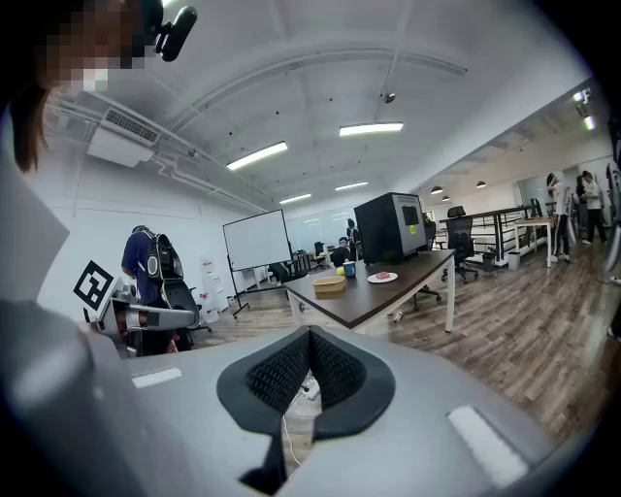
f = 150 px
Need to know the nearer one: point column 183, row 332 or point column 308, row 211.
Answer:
point column 183, row 332
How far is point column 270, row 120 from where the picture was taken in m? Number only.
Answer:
2.39
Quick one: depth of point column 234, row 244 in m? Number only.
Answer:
2.56
